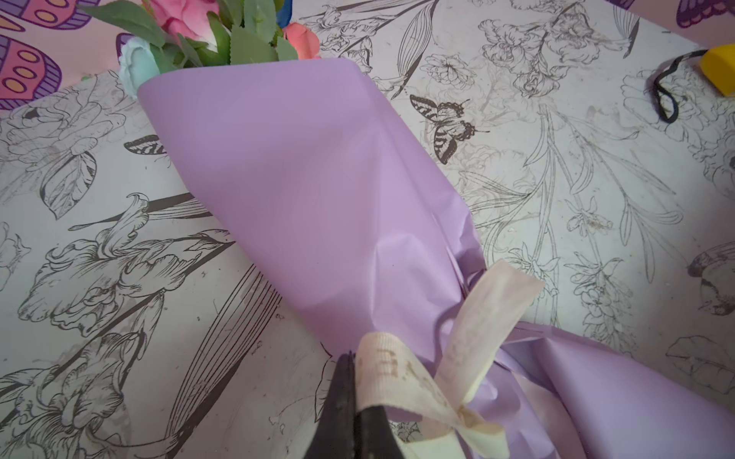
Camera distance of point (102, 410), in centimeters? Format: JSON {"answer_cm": 16.1}
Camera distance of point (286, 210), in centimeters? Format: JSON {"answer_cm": 14.0}
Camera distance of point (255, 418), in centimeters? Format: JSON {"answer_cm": 16.0}
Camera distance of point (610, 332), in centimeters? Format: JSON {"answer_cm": 18.3}
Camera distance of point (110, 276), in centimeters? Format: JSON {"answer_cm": 19.7}
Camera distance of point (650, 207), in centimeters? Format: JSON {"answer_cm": 22.7}
